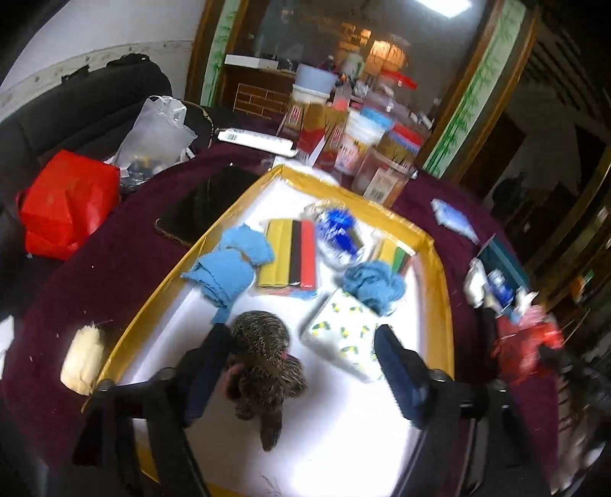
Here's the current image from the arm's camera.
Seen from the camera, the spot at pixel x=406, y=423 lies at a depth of 153 millimeters.
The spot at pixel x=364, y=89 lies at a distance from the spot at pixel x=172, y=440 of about 1316 millimeters.
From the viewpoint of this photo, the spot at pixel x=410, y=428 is 150 millimeters away.
